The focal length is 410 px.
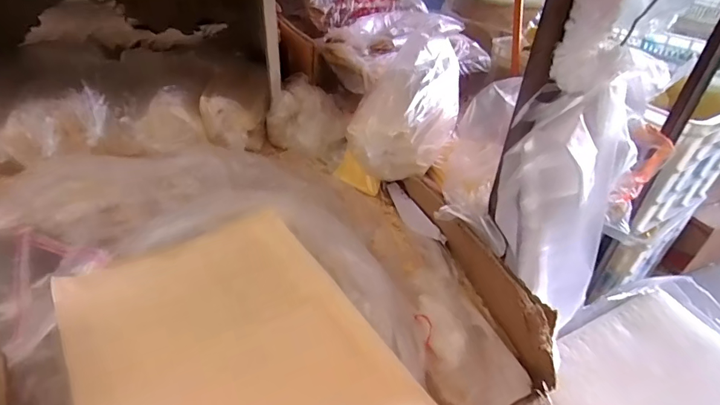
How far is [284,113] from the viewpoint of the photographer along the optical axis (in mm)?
935

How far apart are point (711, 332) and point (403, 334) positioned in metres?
0.71

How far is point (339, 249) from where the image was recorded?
2.113ft

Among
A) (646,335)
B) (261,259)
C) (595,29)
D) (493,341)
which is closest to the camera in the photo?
(595,29)

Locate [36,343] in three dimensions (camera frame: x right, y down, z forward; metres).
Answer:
(-0.419, 0.183, 0.535)

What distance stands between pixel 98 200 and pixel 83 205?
2.8 cm

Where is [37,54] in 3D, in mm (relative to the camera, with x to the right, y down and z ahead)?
(-792, -362, 1015)

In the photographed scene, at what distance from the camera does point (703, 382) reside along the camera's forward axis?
760 millimetres

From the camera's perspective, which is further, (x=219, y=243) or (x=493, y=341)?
(x=219, y=243)

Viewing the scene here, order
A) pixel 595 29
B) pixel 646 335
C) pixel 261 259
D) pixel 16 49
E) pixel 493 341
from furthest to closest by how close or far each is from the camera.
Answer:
pixel 16 49
pixel 646 335
pixel 261 259
pixel 493 341
pixel 595 29

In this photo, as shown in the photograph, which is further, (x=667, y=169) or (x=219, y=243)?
(x=667, y=169)

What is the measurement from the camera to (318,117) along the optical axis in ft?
3.08

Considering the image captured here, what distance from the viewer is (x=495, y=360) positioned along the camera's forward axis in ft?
1.86

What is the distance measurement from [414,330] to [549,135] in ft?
1.05

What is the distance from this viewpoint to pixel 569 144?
41.9 centimetres

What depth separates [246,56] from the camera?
1097 mm

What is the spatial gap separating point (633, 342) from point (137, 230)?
964 mm

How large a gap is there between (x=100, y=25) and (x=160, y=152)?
1.14 m

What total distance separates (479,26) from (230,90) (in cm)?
102.1

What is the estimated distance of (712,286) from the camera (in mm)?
1378

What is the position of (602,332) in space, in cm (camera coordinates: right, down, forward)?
(49.4, 26.4, 84.1)

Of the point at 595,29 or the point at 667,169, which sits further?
the point at 667,169

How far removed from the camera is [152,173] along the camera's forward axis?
32.36 inches
